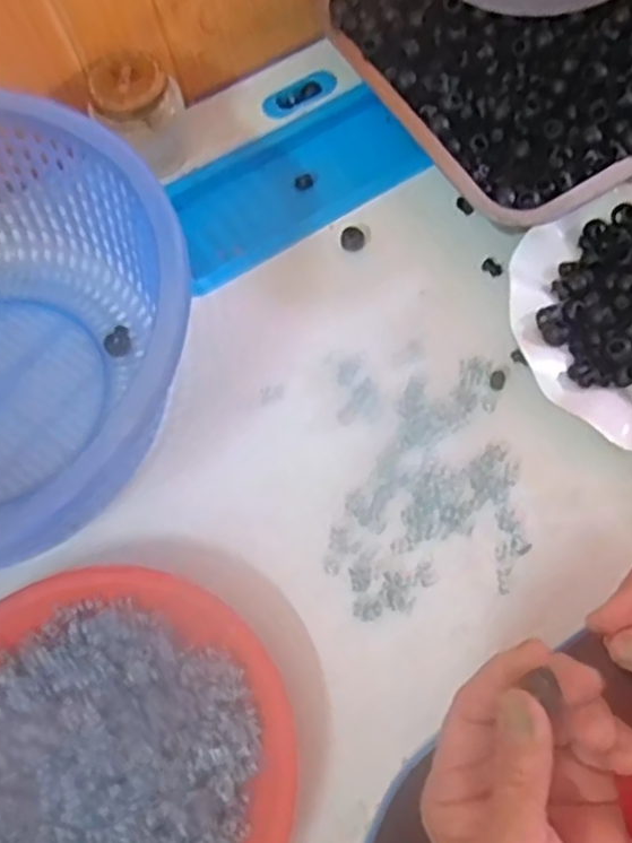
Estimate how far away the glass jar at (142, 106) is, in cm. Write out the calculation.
Opposite edges: (88, 69), (185, 160)
Actual size: about 8.7 cm
Size in pixels = sqrt((185 - 88)^2 + (160 - 69)^2) = 133 px
Focal length: about 800 px
Depth = focal length * actual size / size in pixels = 800 * 8.7 / 133 = 52.3 cm
